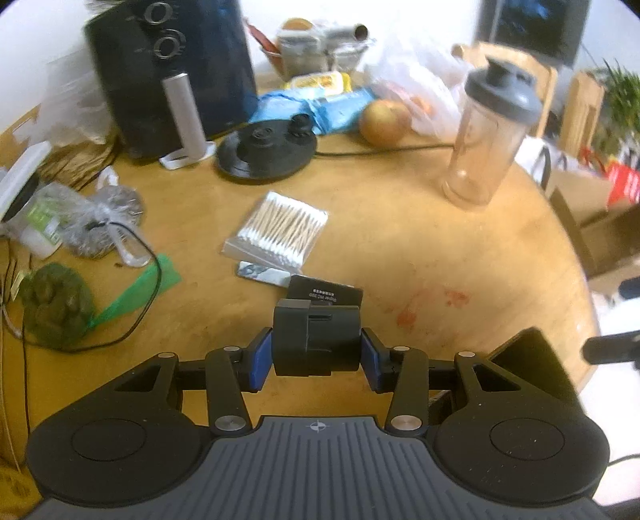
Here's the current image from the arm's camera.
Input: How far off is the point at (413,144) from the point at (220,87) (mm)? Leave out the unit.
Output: 315
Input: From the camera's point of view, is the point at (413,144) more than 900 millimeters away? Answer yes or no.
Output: No.
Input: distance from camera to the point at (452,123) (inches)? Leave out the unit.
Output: 15.6
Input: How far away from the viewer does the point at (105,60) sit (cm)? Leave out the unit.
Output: 25.7
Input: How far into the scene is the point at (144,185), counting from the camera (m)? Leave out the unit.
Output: 0.400
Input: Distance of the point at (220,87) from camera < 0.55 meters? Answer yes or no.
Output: Yes.
